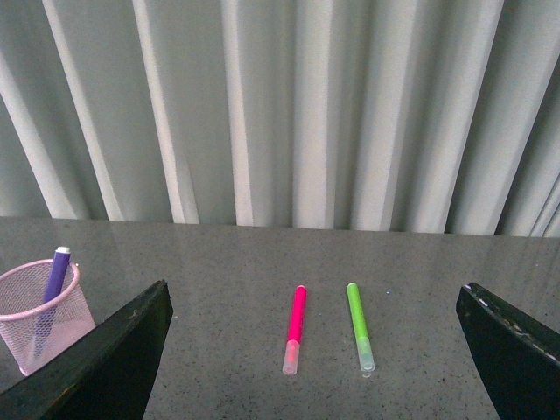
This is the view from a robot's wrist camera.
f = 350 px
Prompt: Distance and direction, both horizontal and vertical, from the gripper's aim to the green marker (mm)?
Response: right: 84, down: 259

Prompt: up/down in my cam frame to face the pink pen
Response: down

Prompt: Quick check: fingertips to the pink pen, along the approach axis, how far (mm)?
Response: 218

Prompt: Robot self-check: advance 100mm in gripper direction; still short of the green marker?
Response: yes

